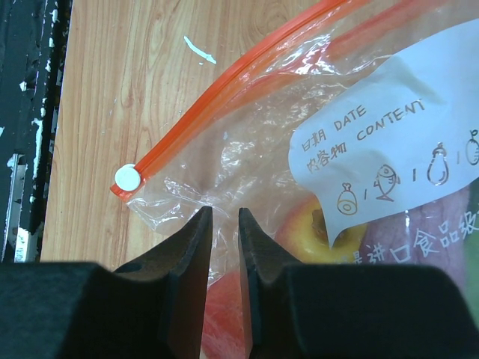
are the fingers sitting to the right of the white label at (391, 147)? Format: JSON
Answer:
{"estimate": false}
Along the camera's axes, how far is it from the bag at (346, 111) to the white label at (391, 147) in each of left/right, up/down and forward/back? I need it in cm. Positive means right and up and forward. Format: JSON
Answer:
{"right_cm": 1.1, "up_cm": -1.5, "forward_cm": -1.2}
